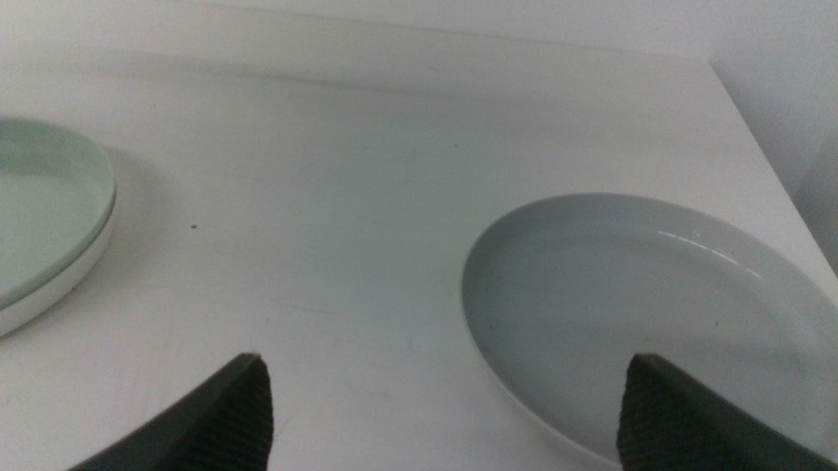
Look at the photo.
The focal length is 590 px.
Is the part of the white bowl at x=49, y=295 lost if only the right half of the frame is kept?
yes

If you cut the picture in two and binned the half with the part of the grey bowl at x=655, y=308, which half, left or right, did you bin?
right

